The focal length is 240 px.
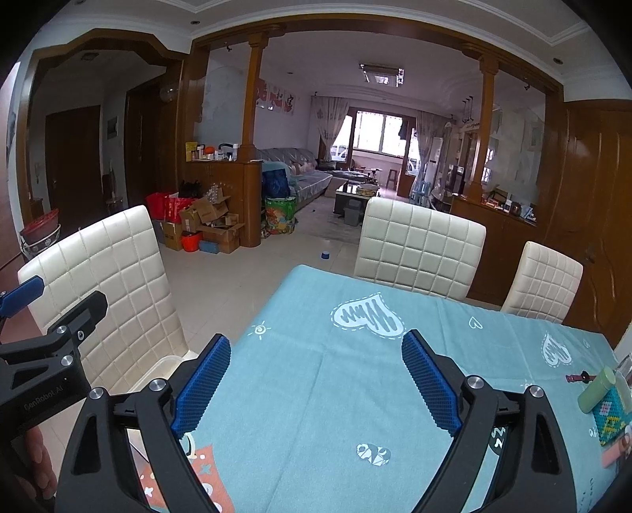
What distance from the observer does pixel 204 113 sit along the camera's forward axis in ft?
6.746

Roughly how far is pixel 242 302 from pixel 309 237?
1.341 meters

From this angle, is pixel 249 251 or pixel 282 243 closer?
pixel 249 251

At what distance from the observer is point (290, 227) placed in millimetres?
2802

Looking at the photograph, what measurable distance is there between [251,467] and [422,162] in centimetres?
605.8

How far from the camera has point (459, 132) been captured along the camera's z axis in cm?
357.7

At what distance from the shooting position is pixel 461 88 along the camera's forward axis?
97.56 inches

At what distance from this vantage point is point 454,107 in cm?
340.1

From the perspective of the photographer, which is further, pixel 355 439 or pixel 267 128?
pixel 267 128

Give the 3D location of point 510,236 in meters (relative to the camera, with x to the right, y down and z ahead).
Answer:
(1.668, -0.271, 1.574)

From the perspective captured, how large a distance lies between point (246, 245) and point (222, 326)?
114.9 centimetres

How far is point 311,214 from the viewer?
356.1 cm

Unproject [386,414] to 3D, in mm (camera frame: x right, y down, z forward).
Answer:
(110, 227, 316)

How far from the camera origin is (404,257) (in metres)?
0.714

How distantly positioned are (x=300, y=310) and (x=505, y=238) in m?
2.006

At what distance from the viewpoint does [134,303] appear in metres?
0.482

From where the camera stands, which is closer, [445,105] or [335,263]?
[335,263]
